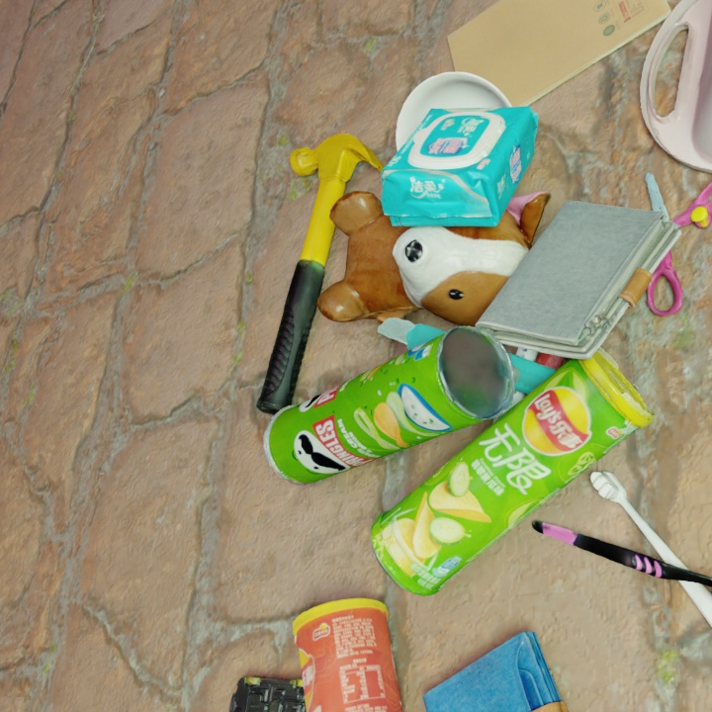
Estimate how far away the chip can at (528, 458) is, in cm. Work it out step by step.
Edges: (385, 569), (627, 378)
Physical size parallel to the image plane ≈ 22.1 cm
Size in pixels = √((627 - 385)² + (569 - 378)²) = 308 px
Focal length ≈ 910 px
Depth = focal length × physical size / size in pixels = 910 × 22.1 / 308 = 65.3 cm
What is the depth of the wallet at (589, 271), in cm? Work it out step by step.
Edges: (636, 208), (535, 350)
Physical size parallel to the image plane ≈ 12.5 cm
Size in pixels = √((636 - 535)² + (350 - 208)²) = 174 px
Depth = focal length × physical size / size in pixels = 910 × 12.5 / 174 = 65.4 cm
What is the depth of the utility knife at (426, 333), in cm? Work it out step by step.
Edges: (381, 323), (542, 382)
Physical size parallel to the image plane ≈ 13.2 cm
Size in pixels = √((542 - 381)² + (382 - 323)²) = 171 px
Depth = focal length × physical size / size in pixels = 910 × 13.2 / 171 = 70.2 cm
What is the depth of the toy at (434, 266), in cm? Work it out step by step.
Edges: (330, 218), (541, 219)
Physical size parallel to the image plane ≈ 17.3 cm
Size in pixels = √((541 - 330)² + (219 - 218)²) = 211 px
Depth = focal length × physical size / size in pixels = 910 × 17.3 / 211 = 74.6 cm
